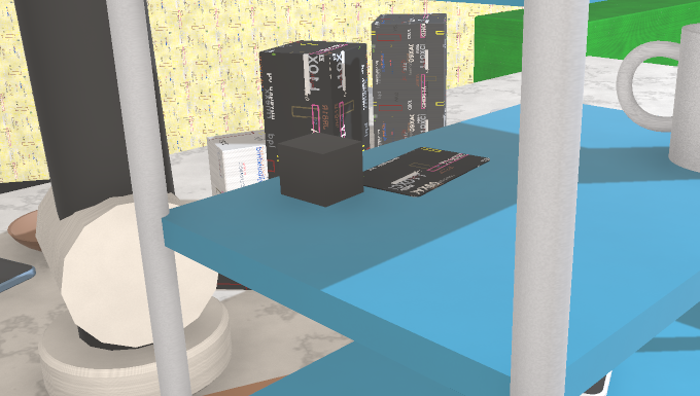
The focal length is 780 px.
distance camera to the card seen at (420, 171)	48.0 cm
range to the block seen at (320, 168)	42.3 cm
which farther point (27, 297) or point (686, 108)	Point (27, 297)
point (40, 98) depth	48.4 cm
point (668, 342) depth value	54.7 cm
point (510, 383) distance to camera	26.6 cm
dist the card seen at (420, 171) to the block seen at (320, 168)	8.3 cm
